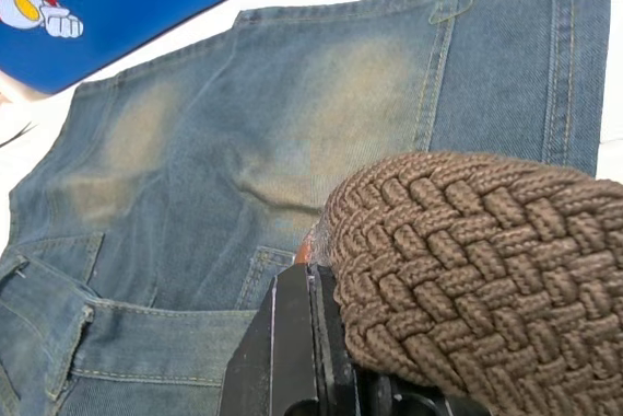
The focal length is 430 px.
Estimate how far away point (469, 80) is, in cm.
26.9
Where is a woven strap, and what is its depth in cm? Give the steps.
Position in the image: (498, 279)
Endpoints: (489, 409), (494, 157)
Apparent size = sqrt((494 - 489)**2 + (409 - 157)**2) = 252 px
Physical size ~ 3.8 cm
Depth = focal length * physical size / apparent size = 430 * 3.8 / 252 = 6.5 cm
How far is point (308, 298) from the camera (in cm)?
7.3
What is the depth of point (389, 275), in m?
0.064
